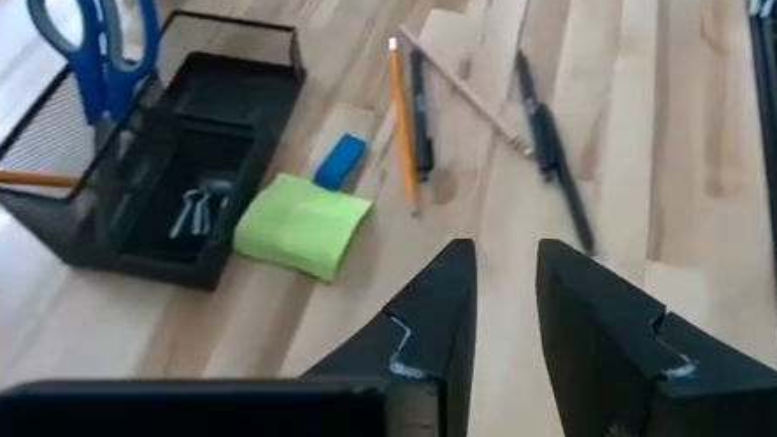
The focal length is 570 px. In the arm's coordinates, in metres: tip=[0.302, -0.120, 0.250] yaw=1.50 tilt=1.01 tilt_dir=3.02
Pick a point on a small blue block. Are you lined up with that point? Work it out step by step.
Small blue block: pixel (339, 165)
Going straight down, the gripper lands: below the picture
Error right in the picture ≈ -0.088 m
Error up in the picture ≈ 0.216 m
Picture right, in the arm's axes = (cos(yaw), sin(yaw)) = (cos(1.50), sin(1.50)) = (0.071, 0.997)
Picture up, in the arm's axes = (-sin(yaw), cos(yaw)) = (-0.997, 0.071)
Move = error right * picture right + error up * picture up = -0.088 * (0.071, 0.997) + 0.216 * (-0.997, 0.071) = (-0.222, -0.072) m
Goal = tip + move = (0.302, -0.120) + (-0.222, -0.072) = (0.080, -0.192) m
Distance to move = sqrt((-0.222)^2 + (-0.072)^2) = 0.233 m
Lined up (within 0.02 m)? 0.233 >= 0.02, so no
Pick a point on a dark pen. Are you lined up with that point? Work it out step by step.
Dark pen: pixel (544, 158)
Going straight down, the gripper lands: below the picture
Error right in the picture ≈ 0.072 m
Error up in the picture ≈ 0.234 m
Picture right, in the arm's axes = (cos(yaw), sin(yaw)) = (cos(1.50), sin(1.50)) = (0.071, 0.997)
Picture up, in the arm's axes = (-sin(yaw), cos(yaw)) = (-0.997, 0.071)
Move = error right * picture right + error up * picture up = 0.072 * (0.071, 0.997) + 0.234 * (-0.997, 0.071) = (-0.228, 0.088) m
Goal = tip + move = (0.302, -0.120) + (-0.228, 0.088) = (0.074, -0.032) m
Distance to move = sqrt((-0.228)^2 + 0.088^2) = 0.244 m
Lined up (within 0.02 m)? 0.244 >= 0.02, so no
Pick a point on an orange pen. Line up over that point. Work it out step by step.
Orange pen: pixel (404, 137)
Going straight down, the gripper lands: below the picture
Error right in the picture ≈ -0.040 m
Error up in the picture ≈ 0.250 m
Picture right, in the arm's axes = (cos(yaw), sin(yaw)) = (cos(1.50), sin(1.50)) = (0.071, 0.997)
Picture up, in the arm's axes = (-sin(yaw), cos(yaw)) = (-0.997, 0.071)
Move = error right * picture right + error up * picture up = -0.040 * (0.071, 0.997) + 0.250 * (-0.997, 0.071) = (-0.252, -0.022) m
Goal = tip + move = (0.302, -0.120) + (-0.252, -0.022) = (0.050, -0.142) m
Distance to move = sqrt((-0.252)^2 + (-0.022)^2) = 0.253 m
Lined up before the move (within 0.02 m)? 0.253 >= 0.02, so no
